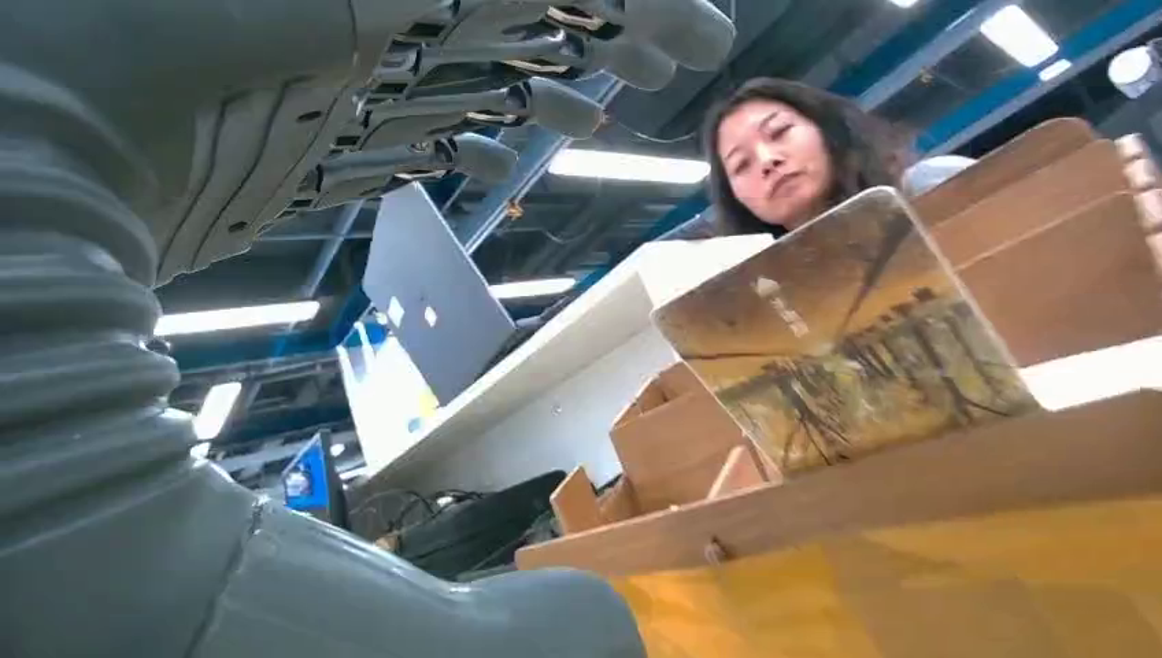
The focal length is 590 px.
- Find the true width of the picture card at (835,337).
- 5.2 cm
- Range to the picture card at (835,337)?
- 10.9 cm
